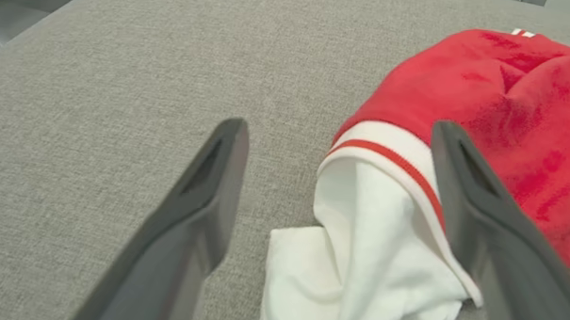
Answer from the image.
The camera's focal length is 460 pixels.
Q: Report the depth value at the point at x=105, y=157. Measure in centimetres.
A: 23.7 centimetres.
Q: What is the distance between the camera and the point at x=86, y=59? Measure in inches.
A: About 11.7 inches.
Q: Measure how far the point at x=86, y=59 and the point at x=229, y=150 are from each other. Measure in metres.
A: ~0.242 metres
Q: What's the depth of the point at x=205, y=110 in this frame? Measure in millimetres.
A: 261 millimetres.
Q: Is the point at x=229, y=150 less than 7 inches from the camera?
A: yes
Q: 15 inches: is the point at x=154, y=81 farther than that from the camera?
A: no
